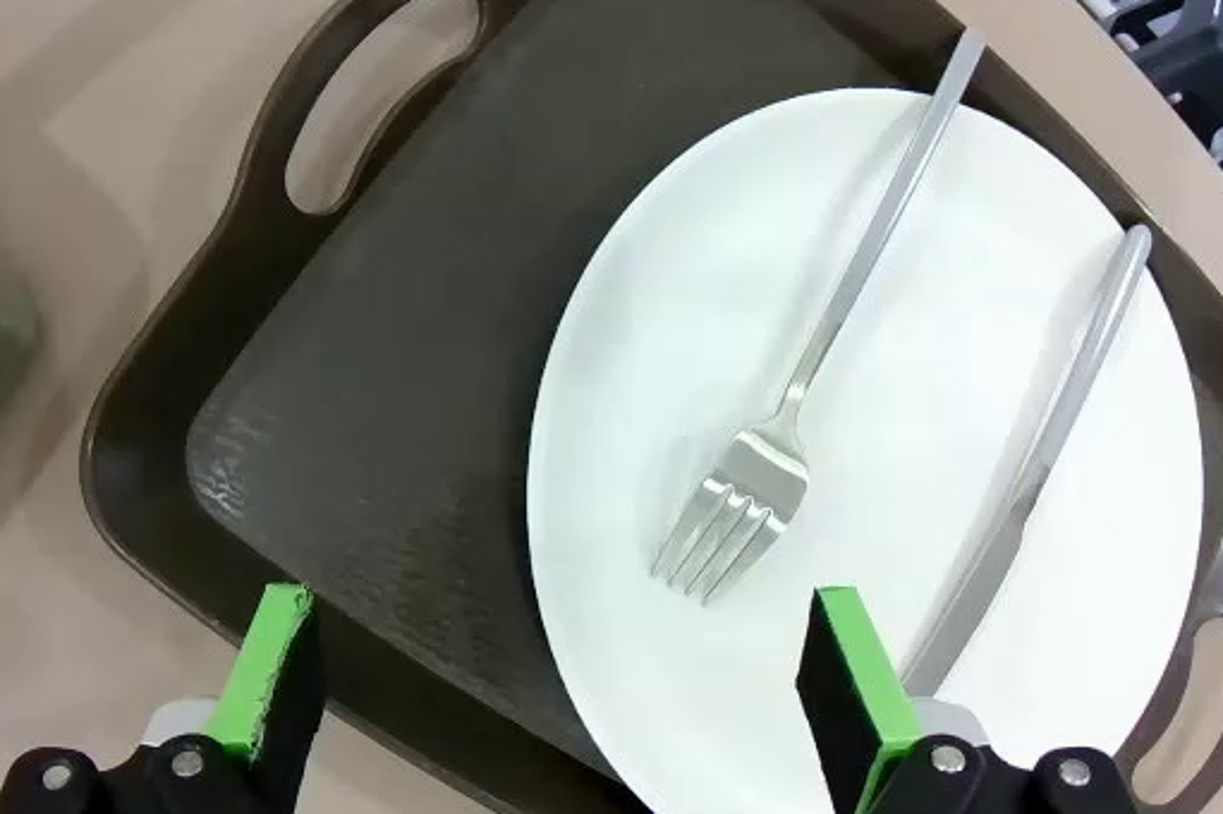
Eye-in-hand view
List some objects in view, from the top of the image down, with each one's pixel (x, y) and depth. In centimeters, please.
1. silver fork: [759, 482], 24.3 cm
2. silver knife: [987, 566], 25.8 cm

